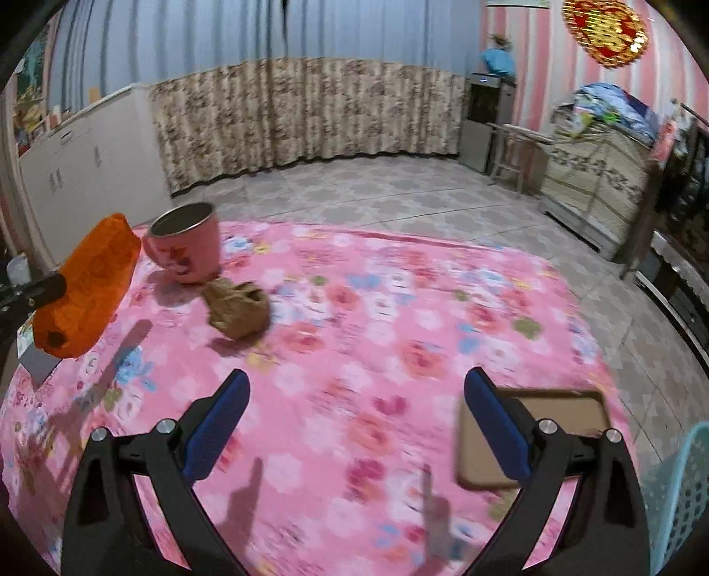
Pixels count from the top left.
estimated 3D distance, the flat brown cardboard tray seen at x=567, y=407 to the pink metal mug seen at x=188, y=242: 361 mm
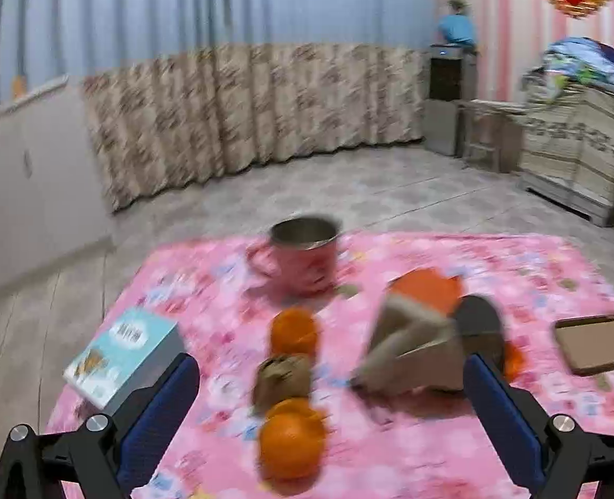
estimated 3D distance, the pink mug seen at x=303, y=257 to the crumpled brown scrap seen at x=284, y=386: 139 mm
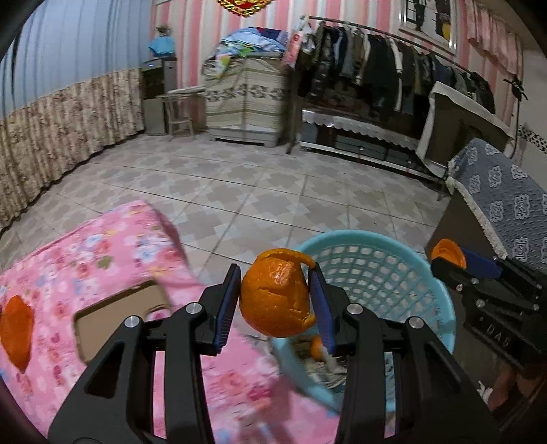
estimated 3D distance, the pink flowered table cover seen at x=112, y=239 to pixel x=384, y=115: 1885 mm
